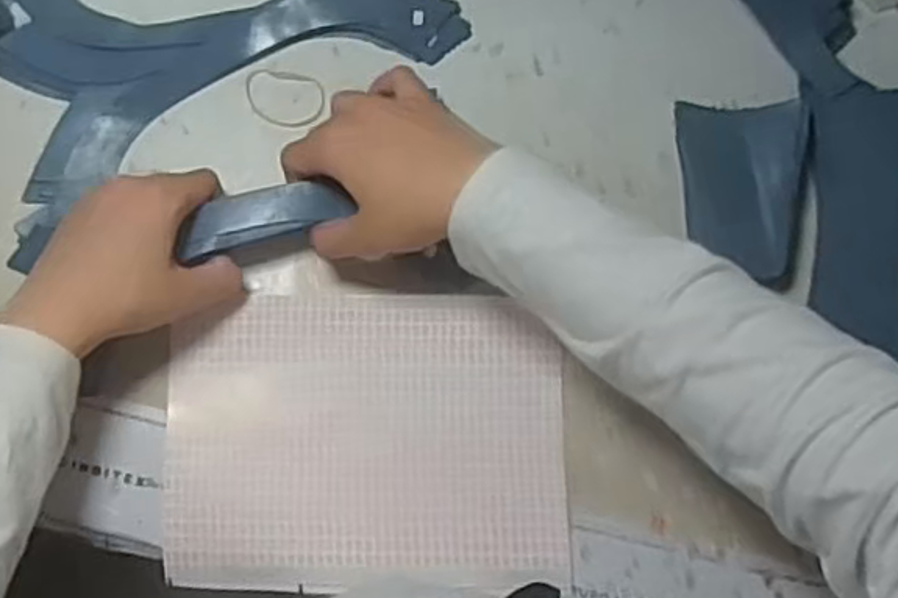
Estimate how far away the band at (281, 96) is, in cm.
54.4
